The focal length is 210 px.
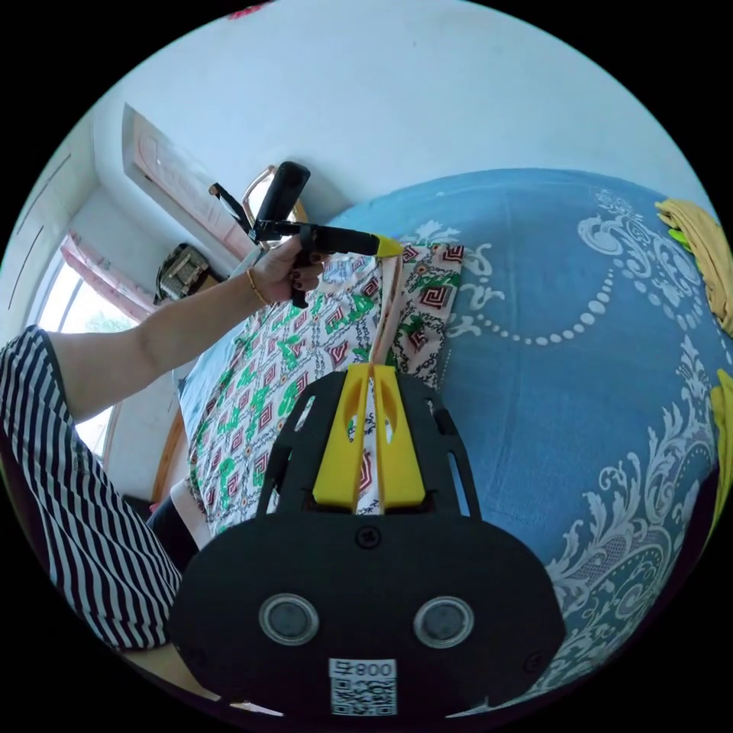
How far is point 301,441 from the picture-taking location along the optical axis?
75 mm

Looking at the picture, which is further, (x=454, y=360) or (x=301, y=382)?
(x=301, y=382)

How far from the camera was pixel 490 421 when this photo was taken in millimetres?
171

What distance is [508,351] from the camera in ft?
0.62

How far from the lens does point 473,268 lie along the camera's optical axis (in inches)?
10.34

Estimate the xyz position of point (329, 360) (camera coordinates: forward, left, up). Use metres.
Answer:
(0.334, 0.057, 0.020)

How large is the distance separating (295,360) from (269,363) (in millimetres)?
95

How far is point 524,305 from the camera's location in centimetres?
19.8

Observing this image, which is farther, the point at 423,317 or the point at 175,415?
the point at 175,415

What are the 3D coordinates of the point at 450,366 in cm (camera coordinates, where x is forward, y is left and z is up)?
(21.9, -9.0, 0.8)

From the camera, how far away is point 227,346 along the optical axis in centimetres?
69.5

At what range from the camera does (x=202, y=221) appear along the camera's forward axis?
1.37 metres

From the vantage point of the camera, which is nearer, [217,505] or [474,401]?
[474,401]

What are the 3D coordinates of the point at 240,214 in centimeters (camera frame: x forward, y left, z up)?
(98.9, 78.8, 99.6)

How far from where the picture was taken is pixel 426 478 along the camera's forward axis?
0.06 metres

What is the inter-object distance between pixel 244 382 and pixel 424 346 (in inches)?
17.04

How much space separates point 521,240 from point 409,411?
34.0 cm

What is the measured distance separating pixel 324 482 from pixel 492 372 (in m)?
0.19

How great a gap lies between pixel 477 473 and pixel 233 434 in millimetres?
452

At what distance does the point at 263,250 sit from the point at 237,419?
1.07 meters

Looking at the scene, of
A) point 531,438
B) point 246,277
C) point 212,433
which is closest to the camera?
point 531,438

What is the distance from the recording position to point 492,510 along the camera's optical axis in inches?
5.30

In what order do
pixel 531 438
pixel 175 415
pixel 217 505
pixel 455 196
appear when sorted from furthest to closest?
pixel 175 415, pixel 455 196, pixel 217 505, pixel 531 438
